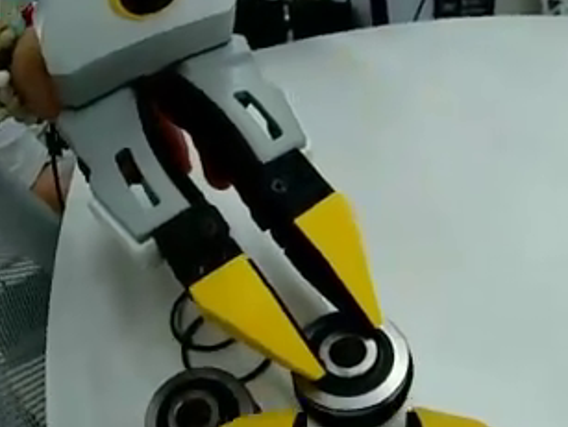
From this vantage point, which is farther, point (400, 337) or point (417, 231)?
point (417, 231)

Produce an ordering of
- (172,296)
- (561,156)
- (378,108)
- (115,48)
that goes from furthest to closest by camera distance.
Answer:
1. (378,108)
2. (561,156)
3. (172,296)
4. (115,48)

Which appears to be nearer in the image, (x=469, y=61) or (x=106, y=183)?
(x=106, y=183)

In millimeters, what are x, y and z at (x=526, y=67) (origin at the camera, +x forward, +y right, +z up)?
(386, 287, 183)

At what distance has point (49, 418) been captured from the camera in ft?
0.462

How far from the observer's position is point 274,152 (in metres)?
0.141

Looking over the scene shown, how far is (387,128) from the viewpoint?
292 mm

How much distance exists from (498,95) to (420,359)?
29.4 cm

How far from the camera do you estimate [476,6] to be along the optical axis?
1680mm

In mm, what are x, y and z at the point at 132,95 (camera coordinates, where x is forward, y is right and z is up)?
(136, -59, 44)

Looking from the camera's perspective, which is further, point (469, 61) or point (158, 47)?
point (469, 61)

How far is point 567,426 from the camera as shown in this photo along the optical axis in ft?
0.320

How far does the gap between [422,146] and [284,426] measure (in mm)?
221

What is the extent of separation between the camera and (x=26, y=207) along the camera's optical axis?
0.865 feet

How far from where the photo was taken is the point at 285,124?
5.73 inches

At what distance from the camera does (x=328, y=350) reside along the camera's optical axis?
12.8 cm

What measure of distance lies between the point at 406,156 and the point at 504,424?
0.187 m

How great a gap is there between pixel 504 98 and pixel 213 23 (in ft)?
0.971

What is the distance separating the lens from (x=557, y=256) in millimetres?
160

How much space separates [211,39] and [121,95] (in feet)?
0.136

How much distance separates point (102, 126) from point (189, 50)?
1.74 inches

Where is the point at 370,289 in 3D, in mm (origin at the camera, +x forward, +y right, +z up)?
(130, 29, -26)

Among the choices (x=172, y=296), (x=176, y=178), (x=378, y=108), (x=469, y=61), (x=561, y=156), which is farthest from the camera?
(x=469, y=61)
